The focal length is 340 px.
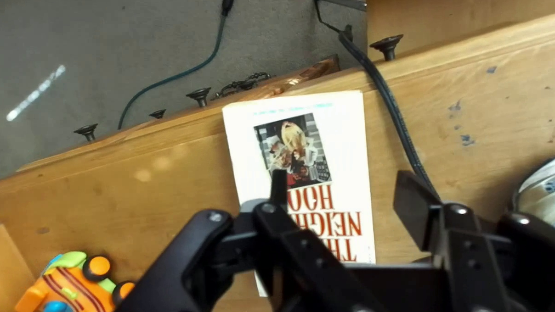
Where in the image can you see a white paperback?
[342,143]

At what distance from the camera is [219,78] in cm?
108.9

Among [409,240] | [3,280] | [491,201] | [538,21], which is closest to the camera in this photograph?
[538,21]

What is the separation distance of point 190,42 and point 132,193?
84.7 cm

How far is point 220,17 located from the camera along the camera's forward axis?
3.346 feet

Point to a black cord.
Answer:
(390,102)

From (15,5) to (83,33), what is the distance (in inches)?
11.38

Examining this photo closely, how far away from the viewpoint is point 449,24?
0.534 metres

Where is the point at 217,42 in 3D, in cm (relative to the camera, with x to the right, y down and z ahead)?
(-18.8, -35.4, 105.1)

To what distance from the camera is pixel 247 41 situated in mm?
1022

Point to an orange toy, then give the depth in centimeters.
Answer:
[81, 286], 35.5 centimeters

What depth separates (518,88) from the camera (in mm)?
225

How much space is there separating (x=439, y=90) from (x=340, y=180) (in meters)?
0.096

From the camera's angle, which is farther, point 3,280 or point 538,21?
point 3,280

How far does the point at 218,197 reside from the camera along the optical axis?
31.5 cm

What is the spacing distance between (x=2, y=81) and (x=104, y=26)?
0.577 metres

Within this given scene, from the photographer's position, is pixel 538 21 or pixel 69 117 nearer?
pixel 538 21

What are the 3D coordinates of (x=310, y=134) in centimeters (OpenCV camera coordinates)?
(2.5, -1.6, 25.3)

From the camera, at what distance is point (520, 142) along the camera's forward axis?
0.236m

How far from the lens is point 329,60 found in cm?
89.5
